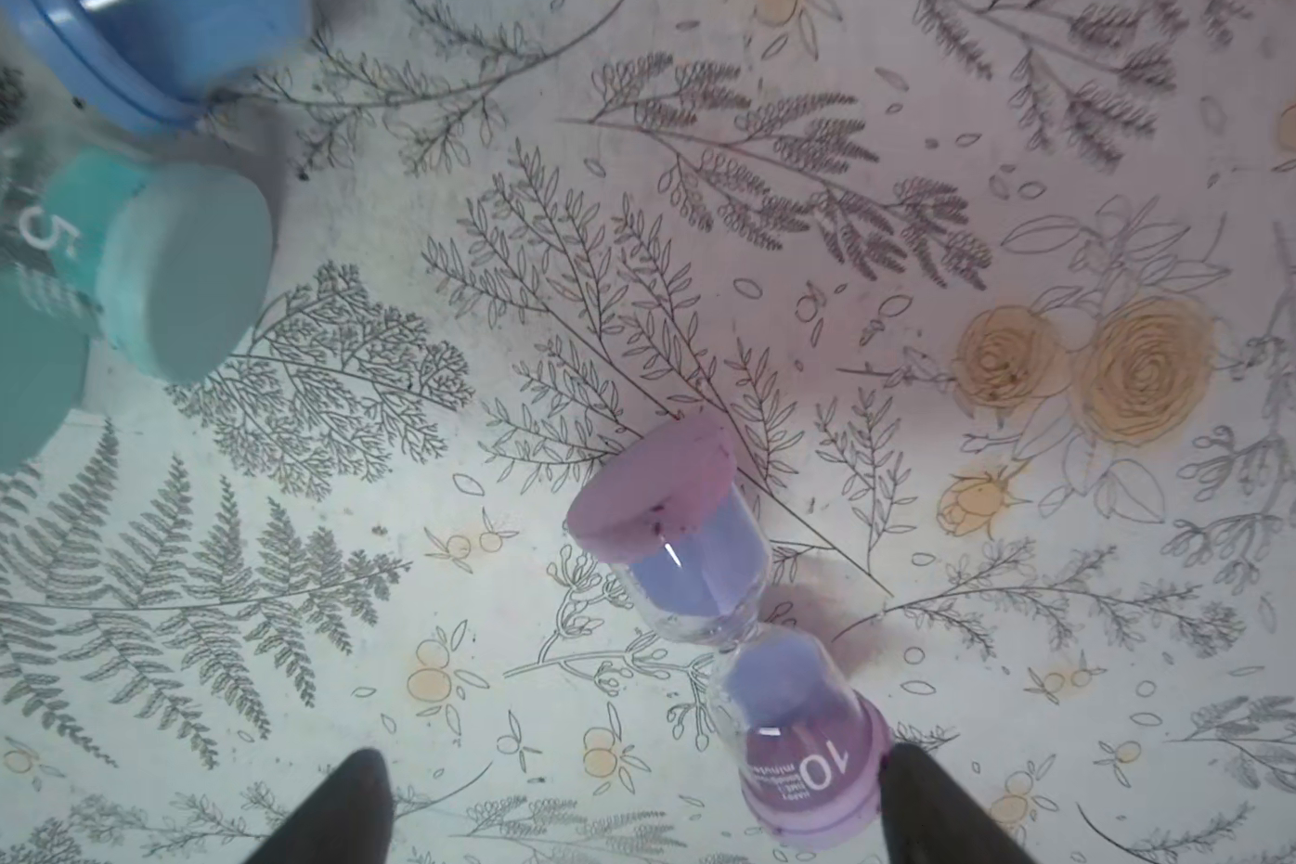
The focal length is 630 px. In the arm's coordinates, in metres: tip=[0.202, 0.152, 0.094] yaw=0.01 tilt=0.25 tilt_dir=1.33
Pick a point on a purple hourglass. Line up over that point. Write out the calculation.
Purple hourglass: at (657, 516)
Going straight down, the gripper lands at: (619, 590)
Gap right in the image ≈ 0.007 m
Gap up in the image ≈ 0.025 m
Image right, in the arm's axes = (cos(yaw), sin(yaw)) = (cos(0.01), sin(0.01)) = (1.000, 0.010)
Image up, in the arm's axes = (-sin(yaw), cos(yaw)) = (-0.010, 1.000)
Move = gap right × image right + gap up × image up = 0.007 × (1.000, 0.010) + 0.025 × (-0.010, 1.000) = (0.007, 0.025) m
New position = tip + move = (0.202, 0.152) + (0.007, 0.025) = (0.209, 0.177) m
Length of the move = √(0.007² + 0.025²) = 0.026 m
Lined up before the move (within 0.02 m)? 0.026 ≥ 0.02, so no
